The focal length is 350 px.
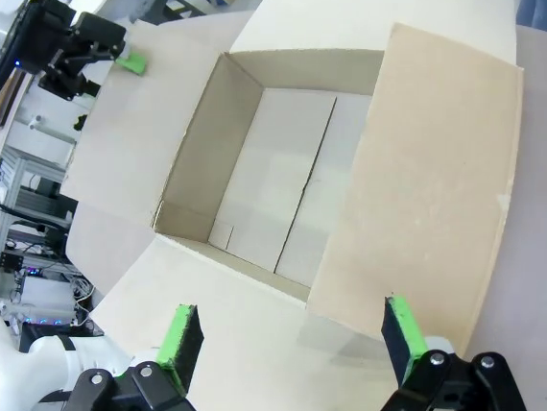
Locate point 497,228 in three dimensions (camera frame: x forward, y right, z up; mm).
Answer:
(214, 161, -16)

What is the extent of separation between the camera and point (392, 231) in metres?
0.230

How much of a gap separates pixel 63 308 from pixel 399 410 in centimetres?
251.9

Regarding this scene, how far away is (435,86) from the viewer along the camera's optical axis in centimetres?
23.6

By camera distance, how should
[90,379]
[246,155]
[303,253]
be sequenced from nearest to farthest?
[90,379] < [303,253] < [246,155]

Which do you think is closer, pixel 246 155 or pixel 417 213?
pixel 417 213

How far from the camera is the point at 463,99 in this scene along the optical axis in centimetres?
23.1

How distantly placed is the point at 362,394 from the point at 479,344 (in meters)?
0.150

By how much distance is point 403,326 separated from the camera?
113mm

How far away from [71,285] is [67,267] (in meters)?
0.143

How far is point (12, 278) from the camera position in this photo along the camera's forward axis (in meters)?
1.819

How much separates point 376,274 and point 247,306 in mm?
132

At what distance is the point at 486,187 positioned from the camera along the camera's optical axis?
8.65 inches

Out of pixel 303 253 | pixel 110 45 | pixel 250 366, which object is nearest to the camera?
pixel 250 366

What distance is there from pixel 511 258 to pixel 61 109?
3466 mm

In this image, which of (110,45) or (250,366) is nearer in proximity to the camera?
(250,366)

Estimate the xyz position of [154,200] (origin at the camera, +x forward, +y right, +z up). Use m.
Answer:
(0.393, -0.139, 0.006)

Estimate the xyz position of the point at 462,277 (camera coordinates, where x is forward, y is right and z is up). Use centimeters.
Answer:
(21.5, 13.1, -5.0)

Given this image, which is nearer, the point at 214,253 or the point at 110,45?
the point at 110,45

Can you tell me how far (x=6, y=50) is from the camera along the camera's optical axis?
9.89 inches

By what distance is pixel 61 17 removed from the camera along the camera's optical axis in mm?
307

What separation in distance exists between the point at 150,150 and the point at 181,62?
0.377ft

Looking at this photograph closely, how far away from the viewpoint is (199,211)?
455 mm
